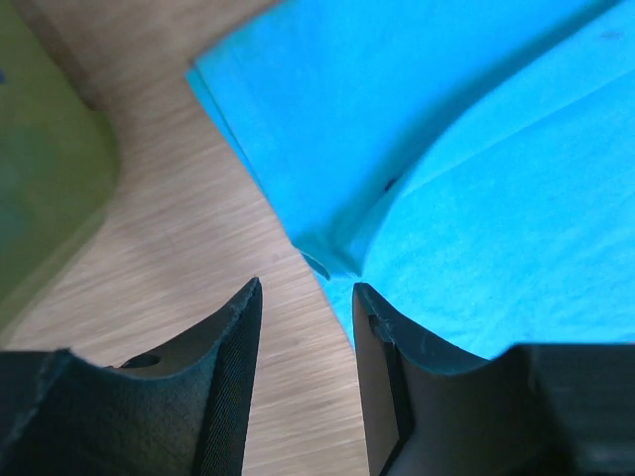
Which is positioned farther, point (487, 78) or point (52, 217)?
point (487, 78)

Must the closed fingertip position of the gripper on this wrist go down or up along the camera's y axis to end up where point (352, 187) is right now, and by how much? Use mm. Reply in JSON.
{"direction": "up", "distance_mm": 48}

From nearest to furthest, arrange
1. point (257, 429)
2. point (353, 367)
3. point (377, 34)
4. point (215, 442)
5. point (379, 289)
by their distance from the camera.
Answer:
point (215, 442) → point (377, 34) → point (379, 289) → point (353, 367) → point (257, 429)

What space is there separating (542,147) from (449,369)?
18.6 centimetres

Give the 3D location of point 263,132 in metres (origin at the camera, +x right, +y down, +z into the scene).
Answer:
(-0.029, -0.057, 0.206)

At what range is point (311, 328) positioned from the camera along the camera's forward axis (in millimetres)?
271

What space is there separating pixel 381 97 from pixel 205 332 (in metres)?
0.152

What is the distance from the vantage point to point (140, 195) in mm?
226

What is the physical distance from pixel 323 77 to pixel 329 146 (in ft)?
0.113

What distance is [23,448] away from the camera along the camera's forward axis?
0.030 metres

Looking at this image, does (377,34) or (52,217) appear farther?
(377,34)

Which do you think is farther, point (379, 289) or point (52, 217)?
point (379, 289)

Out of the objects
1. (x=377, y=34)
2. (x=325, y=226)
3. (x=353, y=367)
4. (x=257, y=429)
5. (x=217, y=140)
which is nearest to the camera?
(x=377, y=34)

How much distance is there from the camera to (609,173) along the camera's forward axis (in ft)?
0.700

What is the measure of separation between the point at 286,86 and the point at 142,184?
0.329 feet

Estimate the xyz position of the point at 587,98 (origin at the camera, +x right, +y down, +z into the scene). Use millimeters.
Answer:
(137, -72, 195)

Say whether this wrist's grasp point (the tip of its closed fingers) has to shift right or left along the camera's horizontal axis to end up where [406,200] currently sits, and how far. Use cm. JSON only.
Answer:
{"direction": "right", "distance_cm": 5.4}

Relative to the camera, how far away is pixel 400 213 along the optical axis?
0.746 feet

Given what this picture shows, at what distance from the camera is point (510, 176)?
0.706ft

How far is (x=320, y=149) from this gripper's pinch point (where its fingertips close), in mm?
90

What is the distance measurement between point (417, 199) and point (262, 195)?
0.089m

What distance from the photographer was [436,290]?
0.253 m

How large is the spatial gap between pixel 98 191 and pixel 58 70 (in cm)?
5.5

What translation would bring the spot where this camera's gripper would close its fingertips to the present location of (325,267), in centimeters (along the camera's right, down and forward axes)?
(0.8, -0.1, 9.3)

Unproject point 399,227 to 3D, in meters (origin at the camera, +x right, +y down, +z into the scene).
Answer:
(0.048, -0.008, 0.232)

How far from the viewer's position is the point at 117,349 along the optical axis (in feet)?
0.929

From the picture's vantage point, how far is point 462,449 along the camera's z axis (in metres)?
0.051
